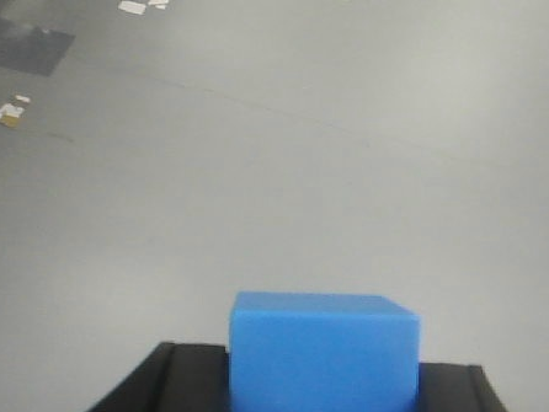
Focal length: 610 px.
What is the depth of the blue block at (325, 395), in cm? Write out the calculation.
Physical span ≈ 3.2 cm
Opposite edges: (232, 395), (416, 396)
Span in the image = √((416 − 232)² + (396 − 395)²) = 184 px
Depth = focal length × physical span / span in the image = 610 × 3.2 / 184 = 10.6 cm
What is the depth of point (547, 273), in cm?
134.8
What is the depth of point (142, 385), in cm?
9.6
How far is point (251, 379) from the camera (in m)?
0.104
